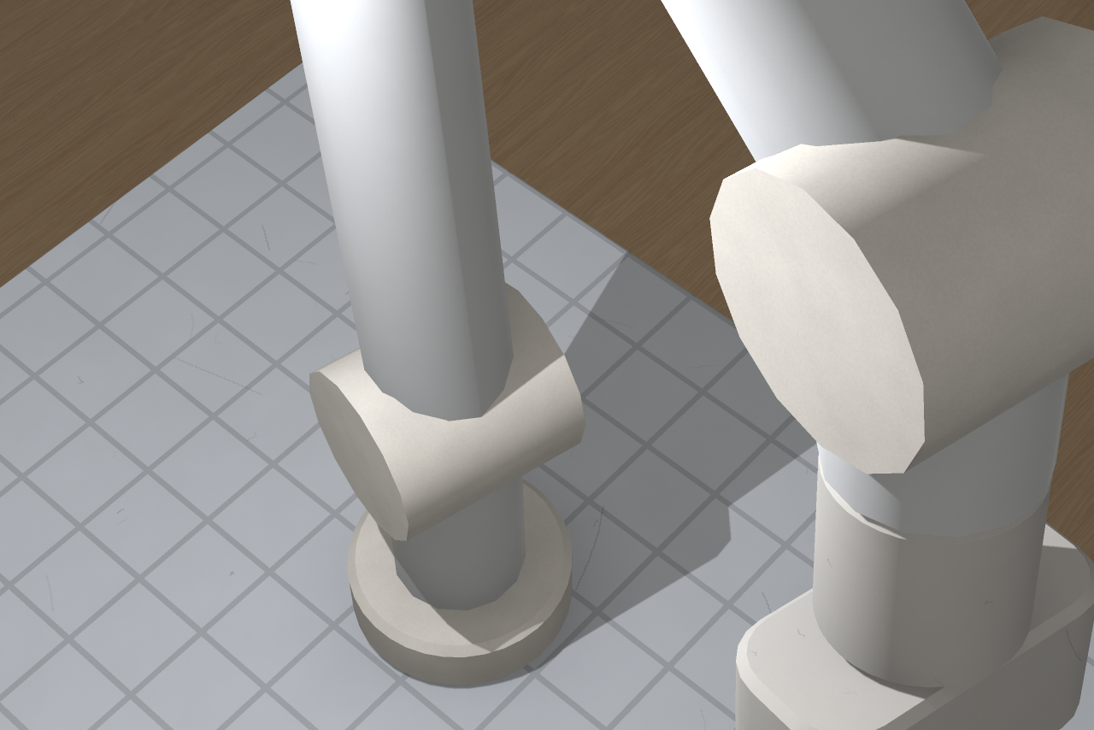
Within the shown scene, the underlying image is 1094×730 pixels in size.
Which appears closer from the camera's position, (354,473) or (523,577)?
(354,473)

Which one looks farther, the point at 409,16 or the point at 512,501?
the point at 512,501

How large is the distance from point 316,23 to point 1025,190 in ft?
0.974

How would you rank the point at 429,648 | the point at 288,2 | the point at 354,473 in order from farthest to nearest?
the point at 288,2 → the point at 429,648 → the point at 354,473

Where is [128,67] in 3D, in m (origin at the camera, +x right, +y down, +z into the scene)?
(-0.454, -0.323, 2.218)

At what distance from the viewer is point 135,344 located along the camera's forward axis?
108.4cm

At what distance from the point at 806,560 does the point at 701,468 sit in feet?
0.241

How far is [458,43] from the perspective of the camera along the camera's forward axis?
696mm

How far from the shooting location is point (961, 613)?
1.770 ft

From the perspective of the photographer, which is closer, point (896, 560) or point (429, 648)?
point (896, 560)

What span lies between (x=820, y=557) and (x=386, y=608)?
16.44 inches

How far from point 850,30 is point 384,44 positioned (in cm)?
24.9

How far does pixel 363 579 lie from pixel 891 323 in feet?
1.780

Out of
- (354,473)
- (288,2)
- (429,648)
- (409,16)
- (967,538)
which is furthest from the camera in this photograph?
(288,2)

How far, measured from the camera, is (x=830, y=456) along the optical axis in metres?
0.530

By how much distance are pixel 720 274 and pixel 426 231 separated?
250 millimetres

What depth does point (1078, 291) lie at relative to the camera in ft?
1.525

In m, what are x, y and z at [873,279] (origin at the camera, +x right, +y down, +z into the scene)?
(0.072, -0.019, 0.447)

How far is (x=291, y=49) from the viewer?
223.2 cm

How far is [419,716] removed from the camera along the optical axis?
0.952 meters

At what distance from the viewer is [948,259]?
17.74 inches

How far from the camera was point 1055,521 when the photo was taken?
1859 mm

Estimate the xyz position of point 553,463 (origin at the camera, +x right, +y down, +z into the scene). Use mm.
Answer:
(3, 50, 1035)
